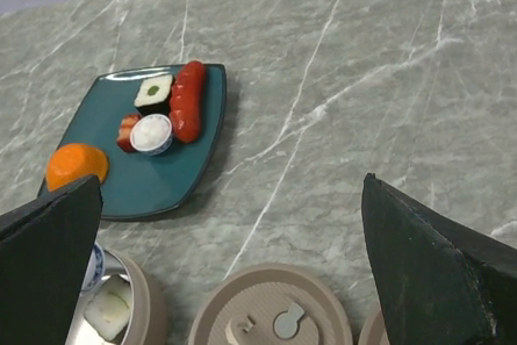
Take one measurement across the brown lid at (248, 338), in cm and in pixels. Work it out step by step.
Real size: about 11.3 cm
Edge pixels: (189, 338), (351, 338)
Size in the image = 351 - 189 = 162 px
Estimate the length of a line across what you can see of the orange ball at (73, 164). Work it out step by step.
Real size: about 5.7 cm
Edge pixels: (47, 169), (107, 159)
Size in the image = sqrt((107 - 47)^2 + (169 - 159)^2) = 61 px
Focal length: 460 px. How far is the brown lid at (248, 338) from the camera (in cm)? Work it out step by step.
Distance from the camera = focal length * real size / size in the image = 460 * 11.3 / 162 = 32.1 cm
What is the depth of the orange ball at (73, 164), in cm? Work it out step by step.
Distance from the camera = focal length * real size / size in the image = 460 * 5.7 / 61 = 43.0 cm
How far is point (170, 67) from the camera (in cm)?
51.2
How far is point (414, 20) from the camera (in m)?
0.463
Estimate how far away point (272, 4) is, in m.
0.554
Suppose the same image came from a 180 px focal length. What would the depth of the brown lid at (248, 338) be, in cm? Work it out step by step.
Distance from the camera = focal length * real size / size in the image = 180 * 11.3 / 162 = 12.6 cm
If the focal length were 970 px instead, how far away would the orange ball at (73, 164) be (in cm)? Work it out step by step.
Distance from the camera = focal length * real size / size in the image = 970 * 5.7 / 61 = 90.6 cm
